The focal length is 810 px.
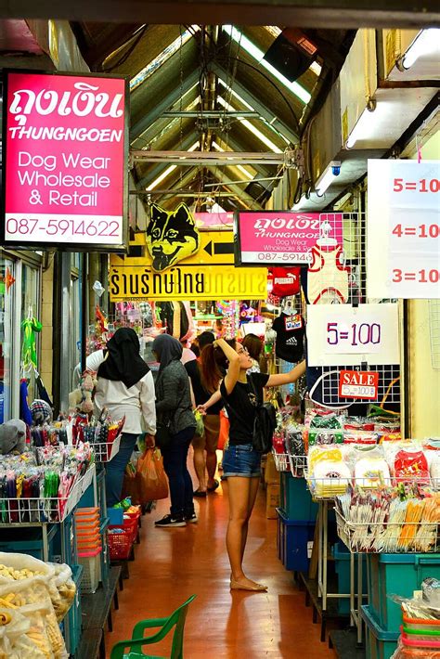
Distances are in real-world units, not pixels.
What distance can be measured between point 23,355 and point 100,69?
9.77ft

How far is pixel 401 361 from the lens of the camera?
226 inches

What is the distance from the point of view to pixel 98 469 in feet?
19.0

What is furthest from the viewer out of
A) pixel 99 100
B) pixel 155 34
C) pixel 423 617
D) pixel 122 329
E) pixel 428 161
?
pixel 155 34

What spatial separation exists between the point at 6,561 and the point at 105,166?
7.45 feet

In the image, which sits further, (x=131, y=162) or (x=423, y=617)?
(x=131, y=162)

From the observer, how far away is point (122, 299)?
8852mm

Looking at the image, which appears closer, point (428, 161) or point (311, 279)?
point (428, 161)

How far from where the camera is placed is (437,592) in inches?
123

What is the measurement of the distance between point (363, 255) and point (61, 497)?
12.8ft

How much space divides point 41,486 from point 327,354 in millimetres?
2426

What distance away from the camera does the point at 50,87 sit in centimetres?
445

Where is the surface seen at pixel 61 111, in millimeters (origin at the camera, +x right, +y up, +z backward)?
(-878, 1208, -4488)

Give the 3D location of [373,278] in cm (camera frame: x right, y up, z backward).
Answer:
(73, 24, -383)

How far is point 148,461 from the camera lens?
747 centimetres

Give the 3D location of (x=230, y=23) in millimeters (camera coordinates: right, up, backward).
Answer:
(21, 592, -1565)

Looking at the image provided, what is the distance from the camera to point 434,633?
2.94 m

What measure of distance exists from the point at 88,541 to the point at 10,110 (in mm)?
2639

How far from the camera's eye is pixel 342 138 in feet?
18.2

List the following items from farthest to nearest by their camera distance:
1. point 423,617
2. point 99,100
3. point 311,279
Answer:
point 311,279 > point 99,100 > point 423,617

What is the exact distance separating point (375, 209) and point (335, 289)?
1.88 m

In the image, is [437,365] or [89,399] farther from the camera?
[89,399]

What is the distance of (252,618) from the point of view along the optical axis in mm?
5277
